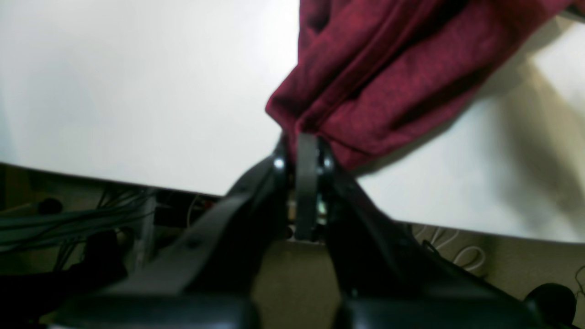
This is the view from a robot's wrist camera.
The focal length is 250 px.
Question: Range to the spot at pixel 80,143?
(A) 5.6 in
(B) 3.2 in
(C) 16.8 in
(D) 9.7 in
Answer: (A)

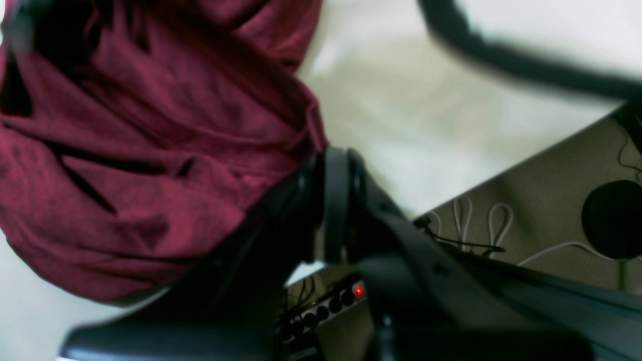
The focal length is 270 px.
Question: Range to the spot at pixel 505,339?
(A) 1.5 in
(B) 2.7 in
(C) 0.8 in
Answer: (A)

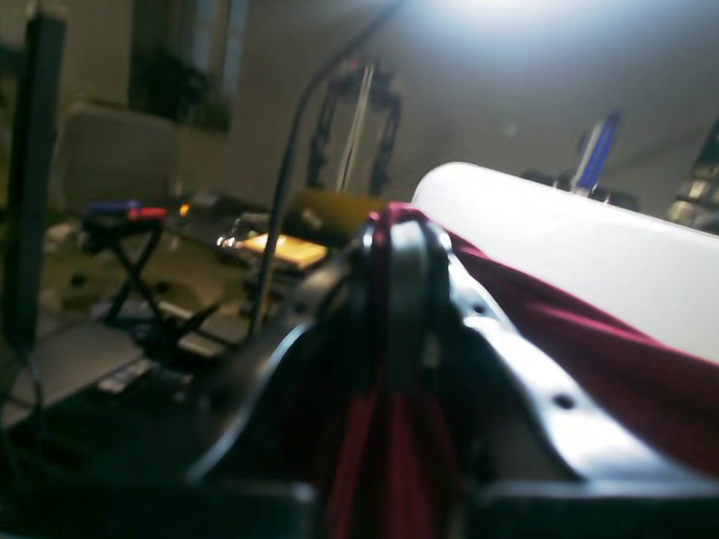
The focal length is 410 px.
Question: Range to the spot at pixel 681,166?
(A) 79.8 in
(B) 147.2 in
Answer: (A)

